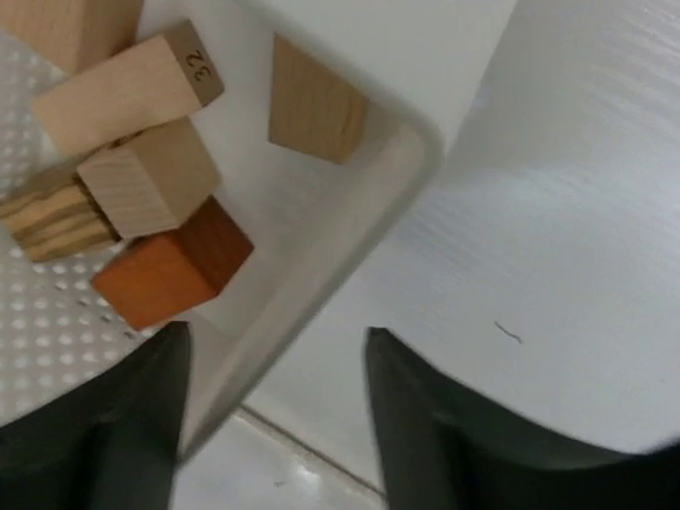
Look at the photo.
- For a loop over y counting down from height-1 in top-left-origin pixel coordinates, which is reached first, the lone tan block at pixel (x=318, y=116) or the reddish-orange block at pixel (x=175, y=268)?
= the reddish-orange block
- With pixel x increasing to the right, is the pale tan cube at pixel (x=146, y=176)'s x-coordinate minus the image centre's x negative or positive?
= negative
- If a finger tracing straight across the picture must touch the lone tan block at pixel (x=318, y=116) before the reddish-orange block at pixel (x=175, y=268), does it start from the left or right?
= right
- Scanning the picture left to right like English text, which would you reach first, the pale tan cube at pixel (x=146, y=176) or the lone tan block at pixel (x=318, y=116)?
= the pale tan cube
- Sweeping your eyes across from the left edge, would the reddish-orange block at pixel (x=175, y=268) be seen before or after the midpoint?
= before
